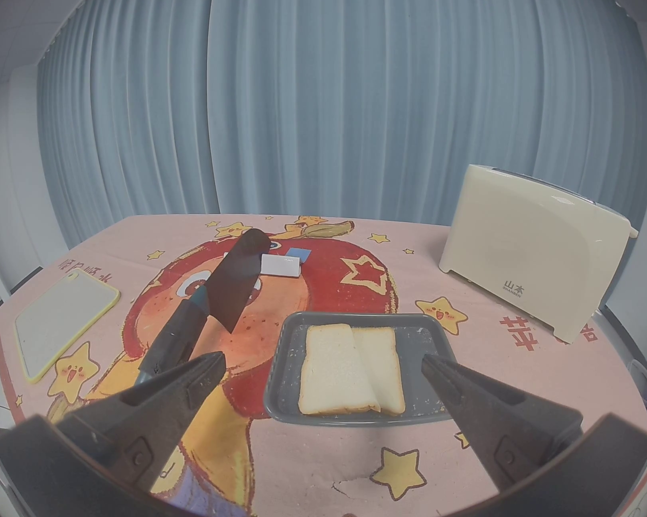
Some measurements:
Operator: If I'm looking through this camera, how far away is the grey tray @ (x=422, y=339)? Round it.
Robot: approximately 19 centimeters
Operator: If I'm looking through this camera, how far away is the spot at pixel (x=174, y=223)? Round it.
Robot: approximately 48 centimeters
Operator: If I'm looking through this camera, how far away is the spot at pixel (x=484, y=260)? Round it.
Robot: approximately 23 centimeters
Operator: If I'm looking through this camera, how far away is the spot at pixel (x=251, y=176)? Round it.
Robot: approximately 96 centimeters
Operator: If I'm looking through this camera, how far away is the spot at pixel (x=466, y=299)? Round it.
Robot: approximately 24 centimeters
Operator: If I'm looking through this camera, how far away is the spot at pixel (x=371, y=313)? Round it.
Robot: approximately 21 centimeters
